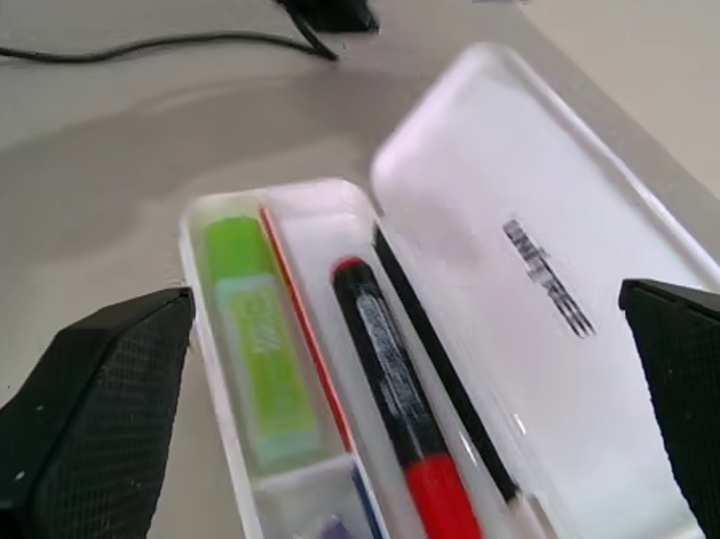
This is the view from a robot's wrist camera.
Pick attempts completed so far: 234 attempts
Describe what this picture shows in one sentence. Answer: An open white case on a pale surface holds a green highlighter, a black and red marker and some thin pencil-like sticks, with dark gripper fingers on either side.
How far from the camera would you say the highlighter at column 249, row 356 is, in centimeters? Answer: 23.5 centimetres.
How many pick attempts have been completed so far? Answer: 234 attempts
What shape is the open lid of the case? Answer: Rectangular with rounded corners
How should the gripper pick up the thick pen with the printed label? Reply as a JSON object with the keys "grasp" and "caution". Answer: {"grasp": "close the fingers across the middle of the barrel and lift straight up", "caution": "avoid pulling on the cap or knocking the items beside it"}
